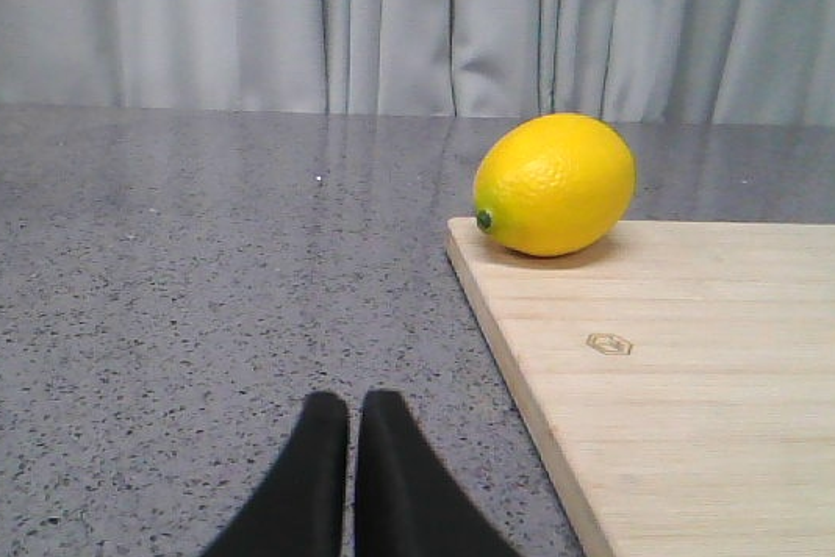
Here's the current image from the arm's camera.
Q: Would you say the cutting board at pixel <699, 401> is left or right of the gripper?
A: Looks like right.
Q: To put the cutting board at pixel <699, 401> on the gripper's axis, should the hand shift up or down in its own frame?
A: You'd move down.
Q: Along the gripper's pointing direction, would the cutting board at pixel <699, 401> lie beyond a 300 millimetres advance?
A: nope
